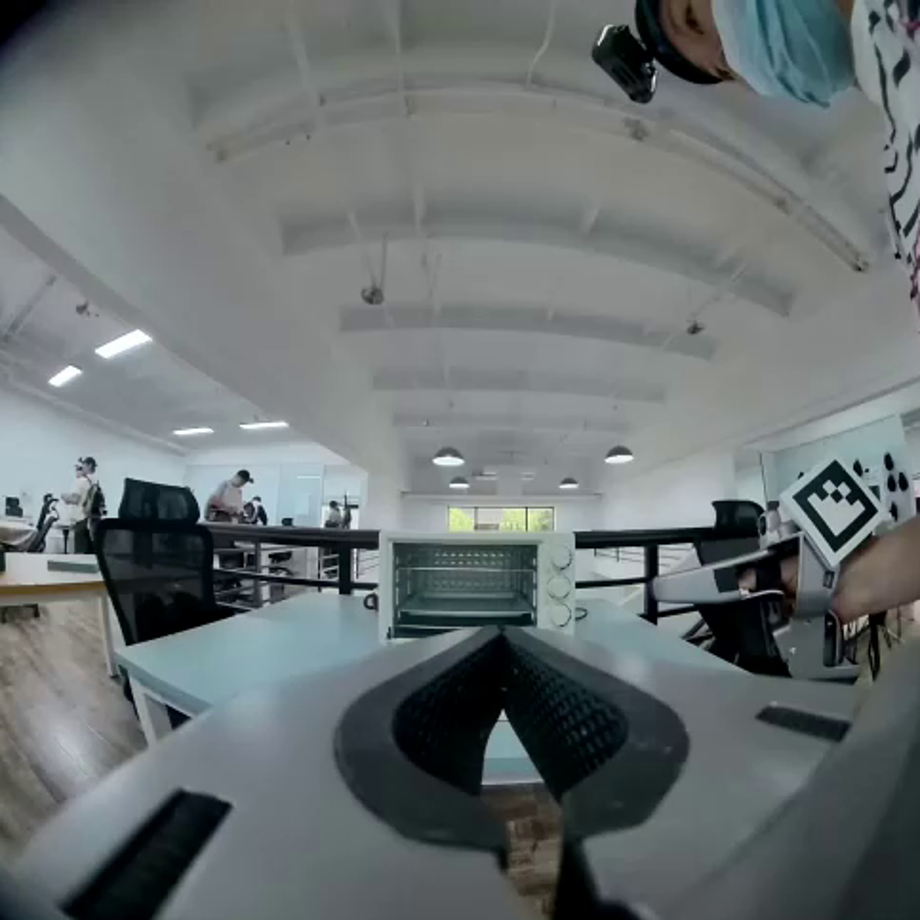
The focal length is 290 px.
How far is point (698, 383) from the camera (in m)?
4.201
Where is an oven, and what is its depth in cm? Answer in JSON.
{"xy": [446, 580], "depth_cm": 82.0}
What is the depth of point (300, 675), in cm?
41.1
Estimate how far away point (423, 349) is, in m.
3.840
